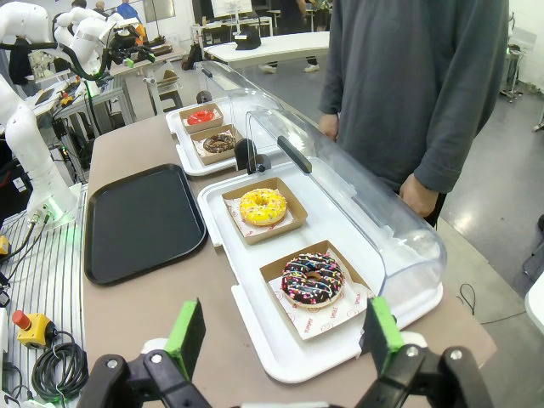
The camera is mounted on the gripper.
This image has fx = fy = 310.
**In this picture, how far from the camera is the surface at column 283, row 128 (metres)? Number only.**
0.503

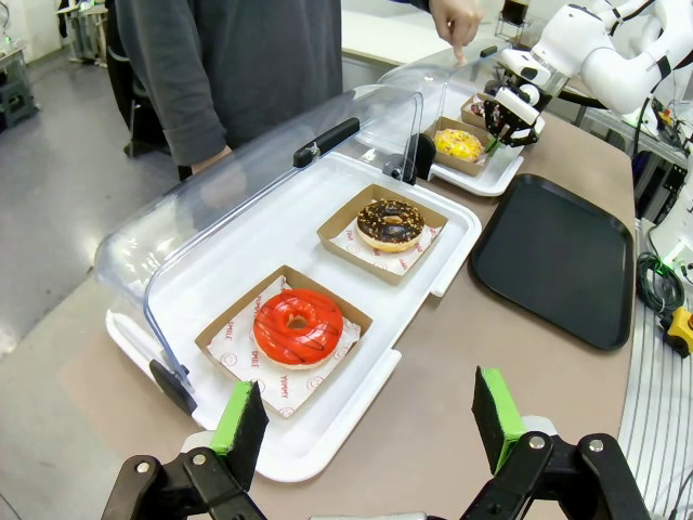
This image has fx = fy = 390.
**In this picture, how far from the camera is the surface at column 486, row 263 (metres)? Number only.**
0.536

